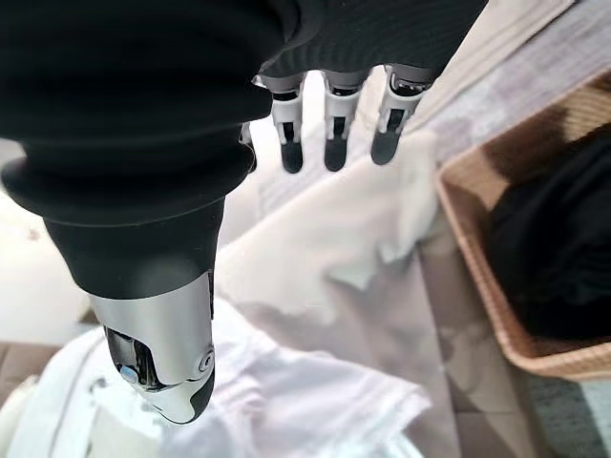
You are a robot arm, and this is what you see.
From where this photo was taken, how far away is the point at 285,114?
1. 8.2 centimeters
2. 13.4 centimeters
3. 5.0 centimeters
2
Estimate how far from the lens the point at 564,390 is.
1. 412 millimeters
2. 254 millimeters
1
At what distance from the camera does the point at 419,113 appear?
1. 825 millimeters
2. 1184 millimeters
1
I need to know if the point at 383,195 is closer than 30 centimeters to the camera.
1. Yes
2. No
2
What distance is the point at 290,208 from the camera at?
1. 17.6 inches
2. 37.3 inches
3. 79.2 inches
1
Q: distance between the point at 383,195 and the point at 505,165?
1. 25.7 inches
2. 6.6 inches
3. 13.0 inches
2
